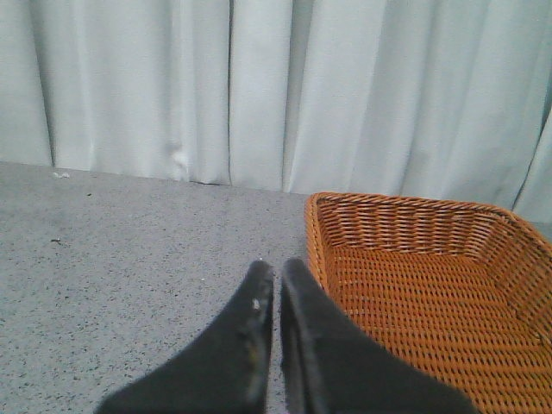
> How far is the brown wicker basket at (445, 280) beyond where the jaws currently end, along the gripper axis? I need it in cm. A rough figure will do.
28
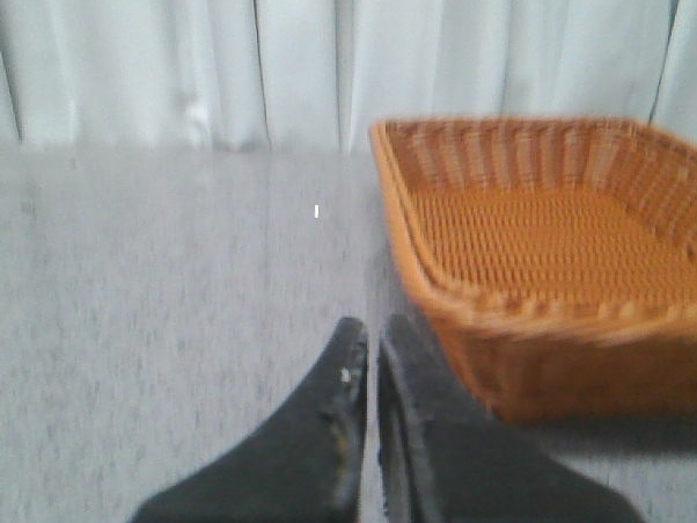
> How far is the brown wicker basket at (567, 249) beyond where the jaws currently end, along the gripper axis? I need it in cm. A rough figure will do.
26
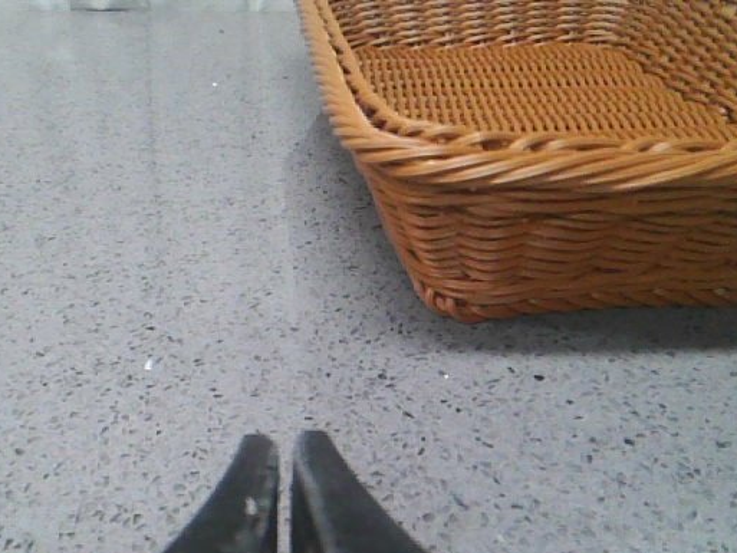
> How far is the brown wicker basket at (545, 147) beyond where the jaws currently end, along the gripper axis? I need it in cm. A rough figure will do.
8
